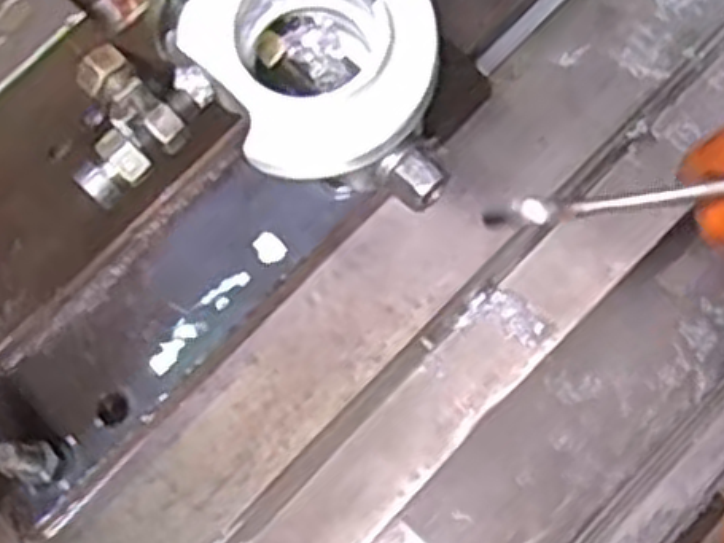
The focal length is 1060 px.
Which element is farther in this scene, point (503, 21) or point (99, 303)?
point (503, 21)

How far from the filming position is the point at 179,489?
2.181 ft

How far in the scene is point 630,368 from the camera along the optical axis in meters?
0.98

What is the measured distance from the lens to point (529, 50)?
721mm

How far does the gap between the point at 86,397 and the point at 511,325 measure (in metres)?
0.29

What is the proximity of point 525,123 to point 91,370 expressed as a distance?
0.32 m

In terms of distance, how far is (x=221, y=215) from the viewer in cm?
66.1

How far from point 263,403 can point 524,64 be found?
0.932 ft

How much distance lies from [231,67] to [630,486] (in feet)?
2.13

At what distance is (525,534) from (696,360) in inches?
9.14

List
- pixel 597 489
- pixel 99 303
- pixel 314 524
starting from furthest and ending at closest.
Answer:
pixel 597 489 → pixel 314 524 → pixel 99 303

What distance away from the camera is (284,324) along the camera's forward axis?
0.67 m

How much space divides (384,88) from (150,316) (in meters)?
0.25

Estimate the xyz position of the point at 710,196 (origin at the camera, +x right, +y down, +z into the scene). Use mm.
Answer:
(145, -31, 438)

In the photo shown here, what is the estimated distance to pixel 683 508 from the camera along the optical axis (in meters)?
0.97

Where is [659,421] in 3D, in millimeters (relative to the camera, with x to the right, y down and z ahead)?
(279, 140, 979)

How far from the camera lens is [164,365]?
2.137ft

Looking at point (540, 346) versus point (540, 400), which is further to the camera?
point (540, 400)

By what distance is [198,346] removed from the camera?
2.144ft

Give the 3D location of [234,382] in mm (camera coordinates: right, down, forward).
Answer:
(-79, 70, 661)

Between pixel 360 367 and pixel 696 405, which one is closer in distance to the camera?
pixel 360 367

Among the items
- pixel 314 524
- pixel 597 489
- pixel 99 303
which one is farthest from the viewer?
pixel 597 489

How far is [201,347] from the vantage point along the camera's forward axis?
25.73 inches
